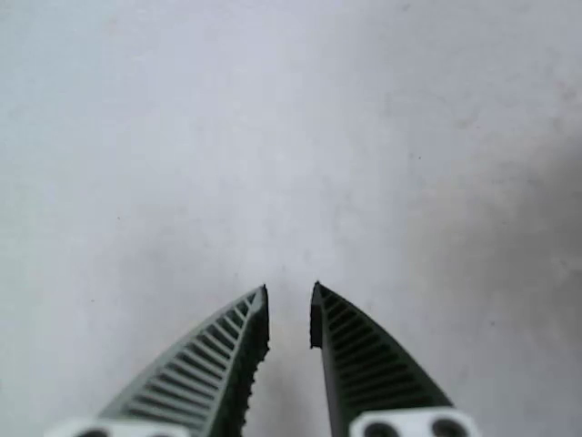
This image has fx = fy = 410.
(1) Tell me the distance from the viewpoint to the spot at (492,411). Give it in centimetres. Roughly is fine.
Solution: 16 cm
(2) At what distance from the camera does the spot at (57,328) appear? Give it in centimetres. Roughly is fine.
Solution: 22 cm
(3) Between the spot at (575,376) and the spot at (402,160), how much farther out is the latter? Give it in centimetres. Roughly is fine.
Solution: 4 cm
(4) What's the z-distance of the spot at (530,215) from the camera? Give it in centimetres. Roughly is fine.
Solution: 18 cm
